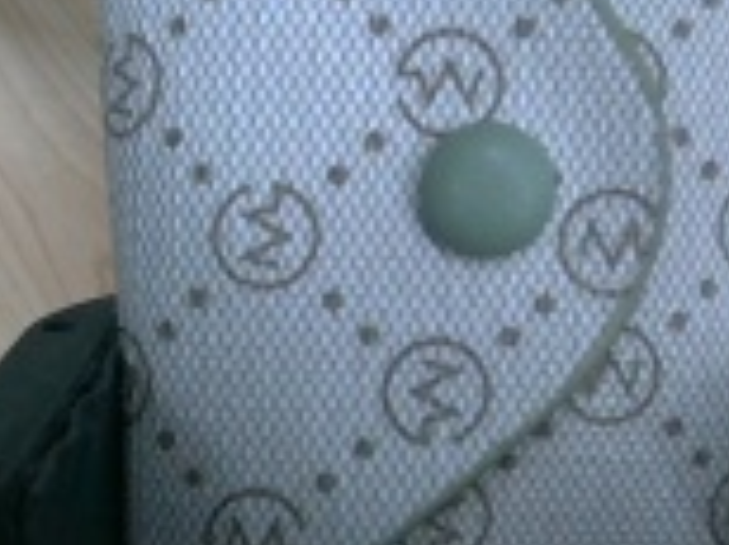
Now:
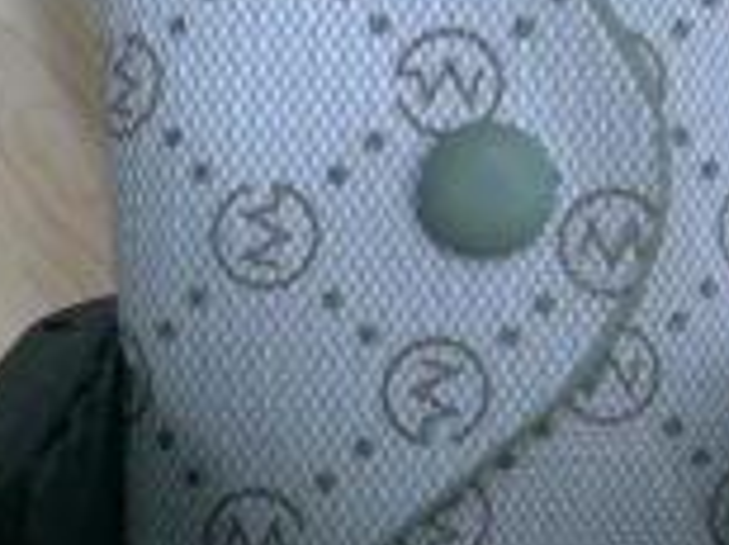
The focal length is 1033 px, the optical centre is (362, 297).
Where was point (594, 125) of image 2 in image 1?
moved
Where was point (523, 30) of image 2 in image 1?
moved
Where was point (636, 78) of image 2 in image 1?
moved
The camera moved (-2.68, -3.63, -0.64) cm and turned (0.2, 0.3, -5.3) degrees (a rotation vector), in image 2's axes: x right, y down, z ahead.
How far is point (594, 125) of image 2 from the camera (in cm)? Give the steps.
In image 1: it moved, so can't triangulate
Depth ≈ 8.2 cm
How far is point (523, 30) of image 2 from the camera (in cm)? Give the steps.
In image 1: it moved, so can't triangulate
Depth ≈ 8.1 cm
